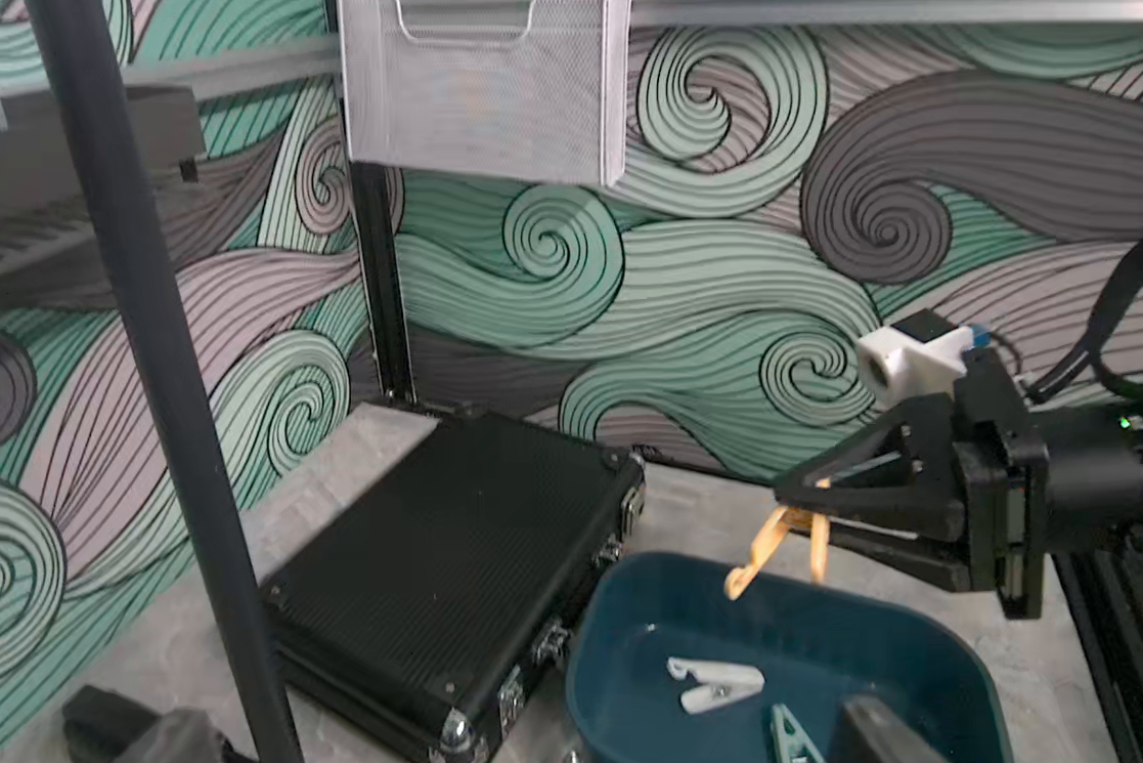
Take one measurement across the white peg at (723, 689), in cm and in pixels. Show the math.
Actual size ~ 5.8 cm
Endpoints: (675, 684), (761, 693)
Apparent size = sqrt((761 - 675)**2 + (693 - 684)**2) = 86 px
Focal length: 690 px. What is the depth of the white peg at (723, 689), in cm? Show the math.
Depth = focal length * actual size / apparent size = 690 * 5.8 / 86 = 46.5 cm
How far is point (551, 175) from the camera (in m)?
0.62
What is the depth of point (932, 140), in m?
0.57
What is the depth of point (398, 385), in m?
0.89
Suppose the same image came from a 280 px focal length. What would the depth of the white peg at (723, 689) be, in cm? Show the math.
Depth = focal length * actual size / apparent size = 280 * 5.8 / 86 = 18.9 cm
